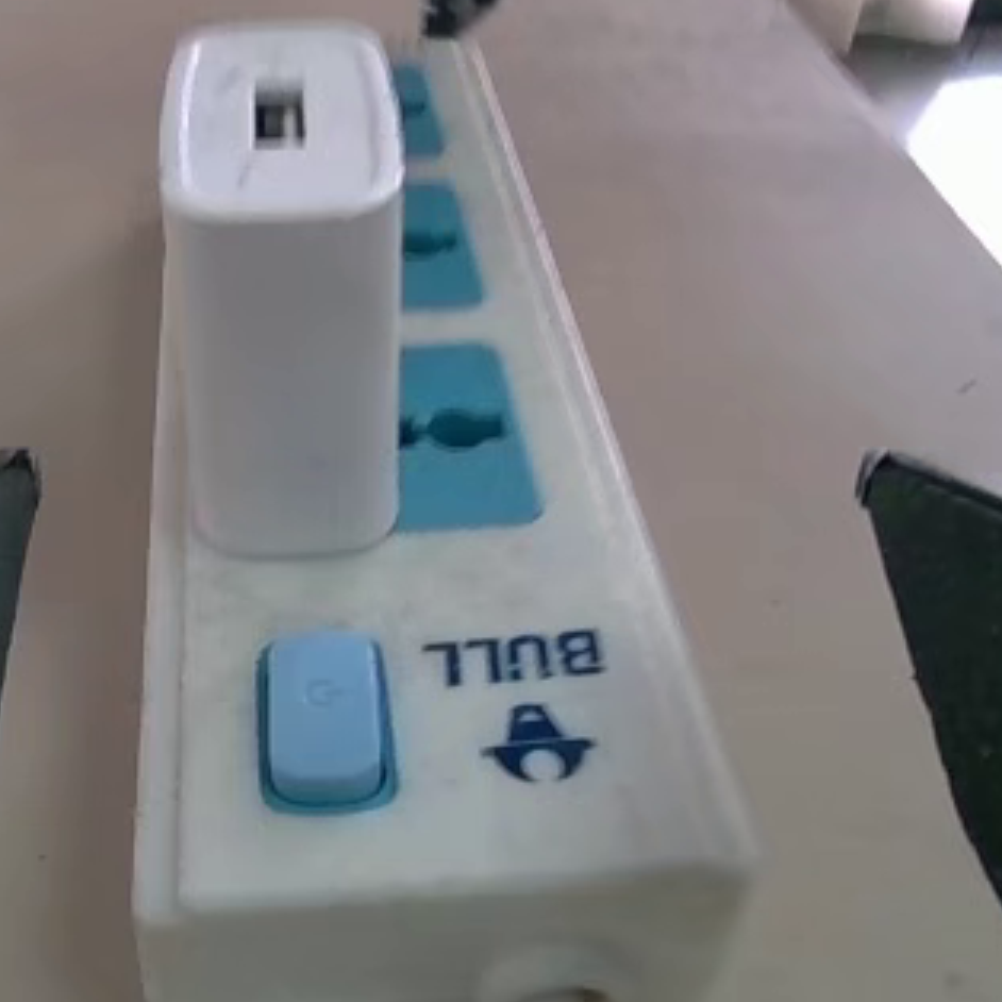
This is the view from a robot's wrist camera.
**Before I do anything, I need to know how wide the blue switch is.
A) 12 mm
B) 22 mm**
A

